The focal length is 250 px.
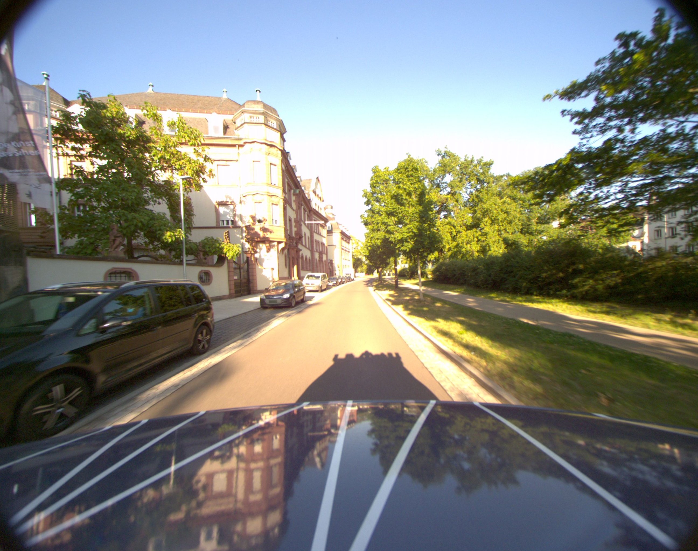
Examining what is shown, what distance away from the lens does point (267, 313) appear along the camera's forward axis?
12.1m

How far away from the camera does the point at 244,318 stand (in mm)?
10744

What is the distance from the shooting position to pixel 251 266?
22552 mm

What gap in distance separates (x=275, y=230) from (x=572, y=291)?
2297 cm

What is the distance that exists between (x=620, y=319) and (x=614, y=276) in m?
3.38

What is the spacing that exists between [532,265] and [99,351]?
1471 cm

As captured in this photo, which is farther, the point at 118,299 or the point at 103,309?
the point at 118,299

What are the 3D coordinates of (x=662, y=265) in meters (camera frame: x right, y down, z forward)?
(8.76, -0.35, 6.87)

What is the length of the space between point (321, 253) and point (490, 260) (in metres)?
43.2

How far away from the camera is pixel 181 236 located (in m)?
12.5

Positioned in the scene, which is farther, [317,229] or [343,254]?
[343,254]

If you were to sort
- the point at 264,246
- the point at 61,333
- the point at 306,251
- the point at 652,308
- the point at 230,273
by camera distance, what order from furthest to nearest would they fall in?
1. the point at 306,251
2. the point at 264,246
3. the point at 230,273
4. the point at 652,308
5. the point at 61,333

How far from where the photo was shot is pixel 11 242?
6.79m

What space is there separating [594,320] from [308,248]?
139 ft

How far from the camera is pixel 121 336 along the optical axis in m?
3.26

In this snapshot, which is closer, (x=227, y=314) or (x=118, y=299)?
(x=118, y=299)

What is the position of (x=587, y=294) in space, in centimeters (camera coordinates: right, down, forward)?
(848, 58, 878)

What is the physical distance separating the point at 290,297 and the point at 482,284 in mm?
11548

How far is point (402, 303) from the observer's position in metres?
11.5

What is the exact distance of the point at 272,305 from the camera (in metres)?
12.4

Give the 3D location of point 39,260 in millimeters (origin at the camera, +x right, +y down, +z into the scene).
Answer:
(-9500, -533, 7493)

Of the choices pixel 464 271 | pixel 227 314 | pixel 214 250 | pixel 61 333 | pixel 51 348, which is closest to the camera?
pixel 51 348

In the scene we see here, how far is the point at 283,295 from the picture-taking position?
12.5 metres
